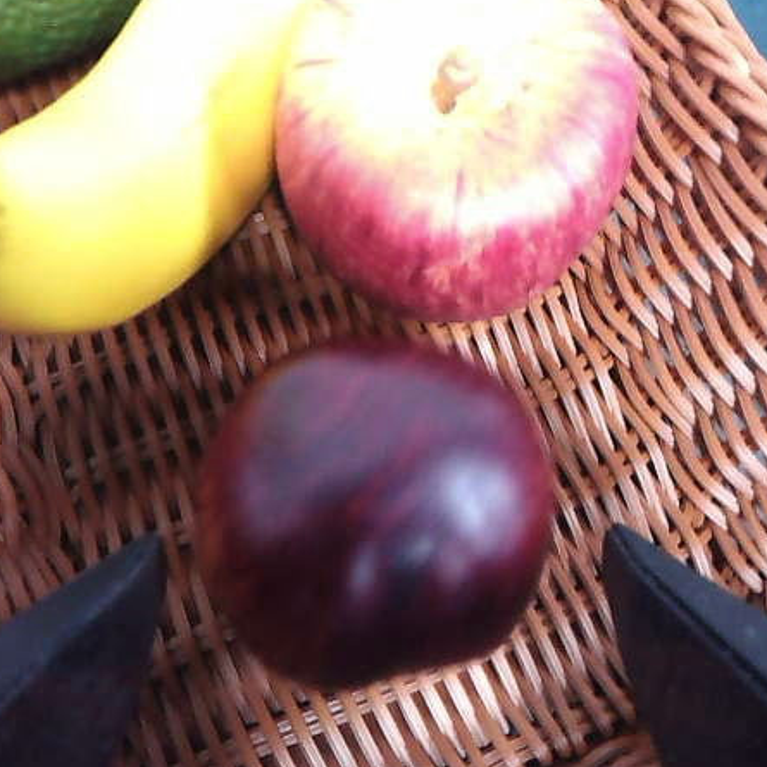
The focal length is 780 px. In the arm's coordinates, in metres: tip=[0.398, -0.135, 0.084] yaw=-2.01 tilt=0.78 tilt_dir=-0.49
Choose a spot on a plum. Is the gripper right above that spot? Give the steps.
Plum: at (376, 509)
Going straight down, the gripper lands at: (393, 551)
Gap right in the picture ~ -0.003 m
Gap up in the picture ~ 0.003 m
Picture right, in the arm's axes = (cos(yaw), sin(yaw)) = (cos(-2.01), sin(-2.01)) = (-0.425, -0.905)
Picture up, in the arm's axes = (-sin(yaw), cos(yaw)) = (0.905, -0.425)
Move = gap right * picture right + gap up * picture up = -0.003 * (-0.425, -0.905) + 0.003 * (0.905, -0.425) = (0.004, 0.001) m
New position = tip + move = (0.398, -0.135) + (0.004, 0.001) = (0.402, -0.134) m
Distance to move = sqrt(0.004**2 + 0.001**2) = 0.004 m
Lined up (within 0.02 m)? 0.004 < 0.02, so yes
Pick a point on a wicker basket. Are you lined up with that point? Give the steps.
Wicker basket: at (721, 345)
Going straight down, the gripper lands at: (393, 551)
Gap right in the picture ~ 0.070 m
Gap up in the picture ~ 0.046 m
Picture right, in the arm's axes = (cos(yaw), sin(yaw)) = (cos(-2.01), sin(-2.01)) = (-0.425, -0.905)
Picture up, in the arm's axes = (-sin(yaw), cos(yaw)) = (0.905, -0.425)
Move = gap right * picture right + gap up * picture up = 0.070 * (-0.425, -0.905) + 0.046 * (0.905, -0.425) = (0.012, -0.083) m
New position = tip + move = (0.398, -0.135) + (0.012, -0.083) = (0.410, -0.218) m
Distance to move = sqrt(0.012**2 + (-0.083)**2) = 0.084 m
Lined up (within 0.02 m)? 0.084 >= 0.02, so no
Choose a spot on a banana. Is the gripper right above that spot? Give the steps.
Banana: at (81, 207)
Going straight down, the gripper lands at: (393, 551)
Gap right in the picture ~ -0.051 m
Gap up in the picture ~ 0.051 m
Picture right, in the arm's axes = (cos(yaw), sin(yaw)) = (cos(-2.01), sin(-2.01)) = (-0.425, -0.905)
Picture up, in the arm's axes = (-sin(yaw), cos(yaw)) = (0.905, -0.425)
Move = gap right * picture right + gap up * picture up = -0.051 * (-0.425, -0.905) + 0.051 * (0.905, -0.425) = (0.068, 0.024) m
New position = tip + move = (0.398, -0.135) + (0.068, 0.024) = (0.466, -0.111) m
Distance to move = sqrt(0.068**2 + 0.024**2) = 0.072 m
Lined up (within 0.02 m)? 0.072 >= 0.02, so no
